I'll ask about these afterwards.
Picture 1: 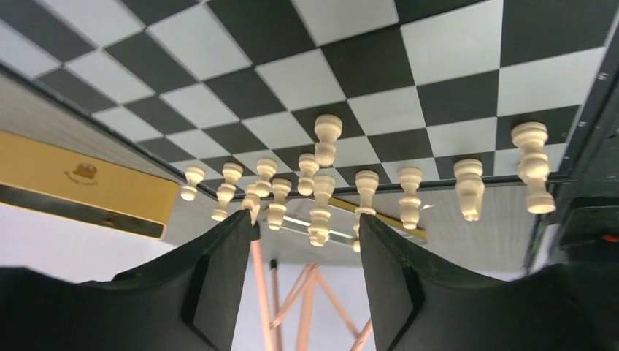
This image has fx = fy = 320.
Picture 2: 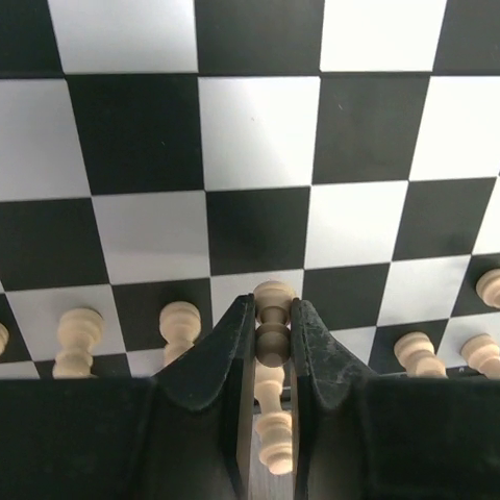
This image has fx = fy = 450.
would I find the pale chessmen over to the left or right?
right

